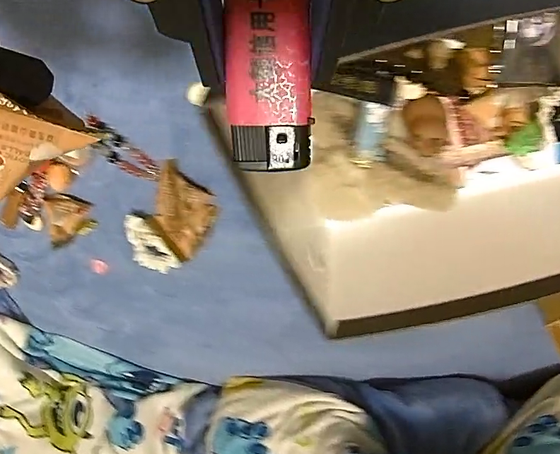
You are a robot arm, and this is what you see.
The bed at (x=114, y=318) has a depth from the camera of 0.551 m.
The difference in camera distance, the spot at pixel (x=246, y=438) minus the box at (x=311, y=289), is 0.269 m.
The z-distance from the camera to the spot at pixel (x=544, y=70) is 0.221 m.
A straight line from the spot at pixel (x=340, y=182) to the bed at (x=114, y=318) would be 0.408 m long.
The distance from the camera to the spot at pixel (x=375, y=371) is 0.590 m.
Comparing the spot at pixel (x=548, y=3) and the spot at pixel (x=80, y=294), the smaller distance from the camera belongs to the spot at pixel (x=548, y=3).
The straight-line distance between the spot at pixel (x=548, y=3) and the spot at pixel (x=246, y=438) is 0.596 m.
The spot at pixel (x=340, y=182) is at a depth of 0.279 m.
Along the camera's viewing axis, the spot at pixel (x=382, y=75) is 0.245 m out.
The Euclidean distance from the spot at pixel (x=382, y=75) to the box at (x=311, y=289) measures 0.147 m.
